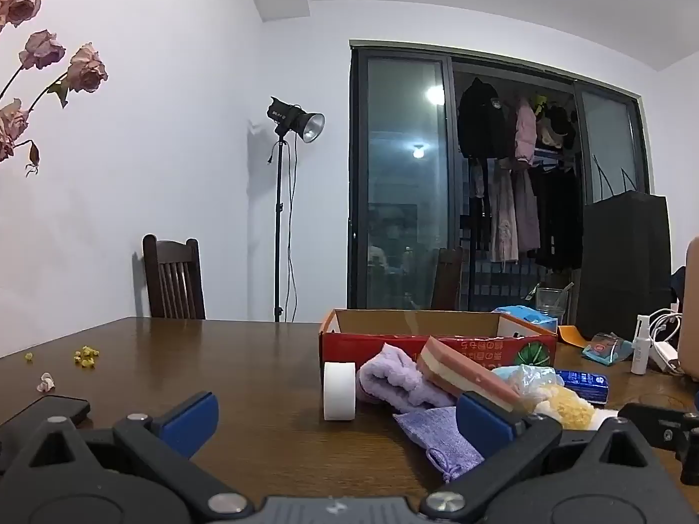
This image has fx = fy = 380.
Query: If someone who confuses left with right were asked to point at the object on the right here, which would they point at, the white roll or the black phone?
Result: the black phone
Query: Would a robot that believes the black phone is further right than the white roll in this view be mistaken?
Result: yes
